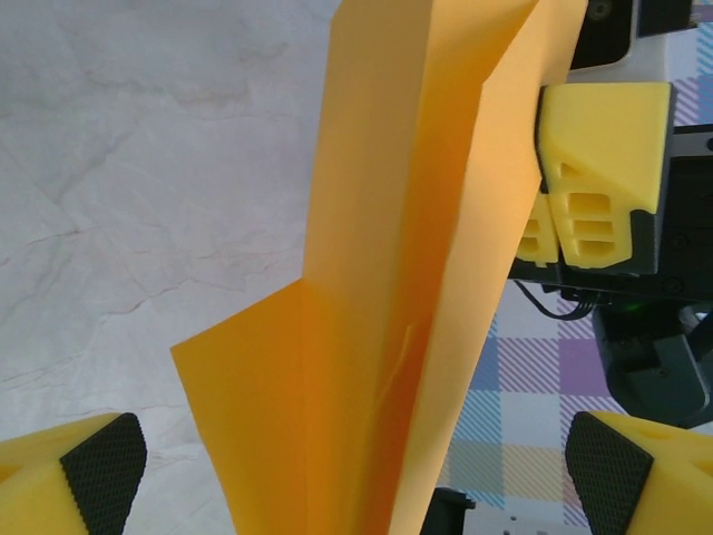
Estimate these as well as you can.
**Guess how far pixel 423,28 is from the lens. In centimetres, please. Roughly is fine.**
8 centimetres

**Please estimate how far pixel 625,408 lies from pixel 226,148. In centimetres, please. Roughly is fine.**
32 centimetres

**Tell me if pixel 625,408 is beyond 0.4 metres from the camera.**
no

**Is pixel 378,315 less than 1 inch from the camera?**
no

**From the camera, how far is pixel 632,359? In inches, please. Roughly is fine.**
9 inches

